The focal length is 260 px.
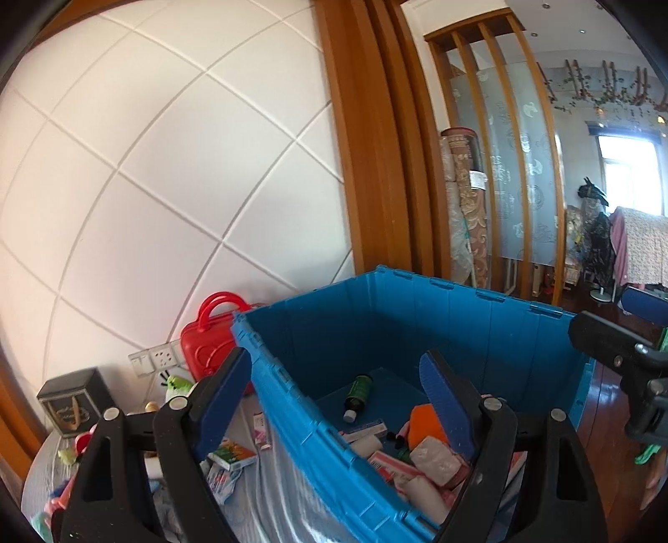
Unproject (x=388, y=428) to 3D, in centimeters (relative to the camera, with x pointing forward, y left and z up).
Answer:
(49.7, -12.4, -32.6)

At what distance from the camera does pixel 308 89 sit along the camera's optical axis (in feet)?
2.44

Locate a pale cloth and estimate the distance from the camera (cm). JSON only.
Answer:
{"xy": [267, 493], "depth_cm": 35.9}

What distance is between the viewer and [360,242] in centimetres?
85.1

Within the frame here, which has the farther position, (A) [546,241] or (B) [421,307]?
(A) [546,241]

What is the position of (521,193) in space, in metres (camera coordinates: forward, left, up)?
(1.052, -1.021, 0.481)

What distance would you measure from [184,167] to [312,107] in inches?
19.50

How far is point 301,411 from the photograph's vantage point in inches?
8.89

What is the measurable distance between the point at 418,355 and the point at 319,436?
451 mm

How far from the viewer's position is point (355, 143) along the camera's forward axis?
76.2 centimetres

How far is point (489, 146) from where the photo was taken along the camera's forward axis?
3.610ft

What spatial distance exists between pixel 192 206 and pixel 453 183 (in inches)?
44.10

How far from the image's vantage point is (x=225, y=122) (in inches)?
24.96

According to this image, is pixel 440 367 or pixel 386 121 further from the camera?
pixel 386 121

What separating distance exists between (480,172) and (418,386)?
43.79 inches

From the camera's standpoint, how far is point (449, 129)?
1043 mm

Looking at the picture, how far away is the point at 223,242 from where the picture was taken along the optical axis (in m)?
0.72

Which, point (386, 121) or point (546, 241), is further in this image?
point (546, 241)
